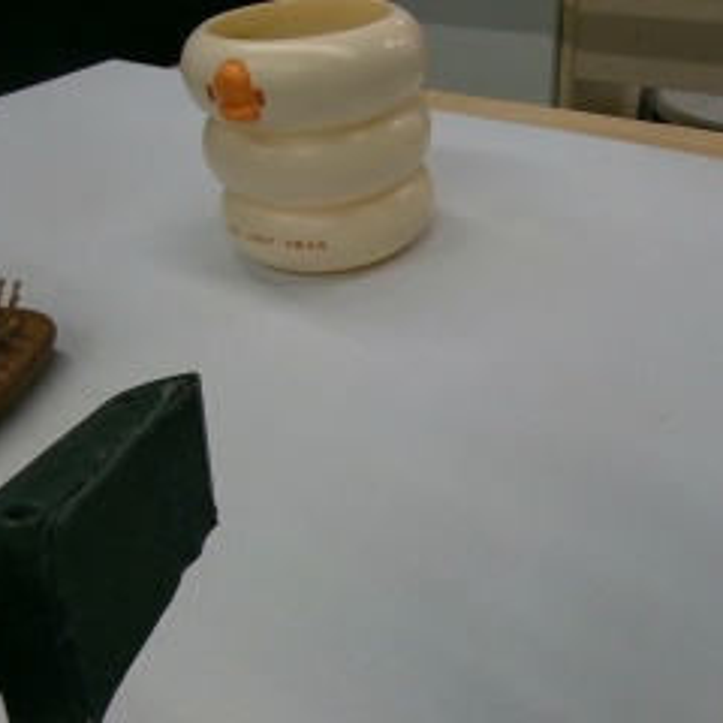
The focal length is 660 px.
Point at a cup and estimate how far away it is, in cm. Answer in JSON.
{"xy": [305, 67], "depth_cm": 24.2}
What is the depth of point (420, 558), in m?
0.18
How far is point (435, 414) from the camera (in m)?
0.23
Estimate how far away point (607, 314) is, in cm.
26.5
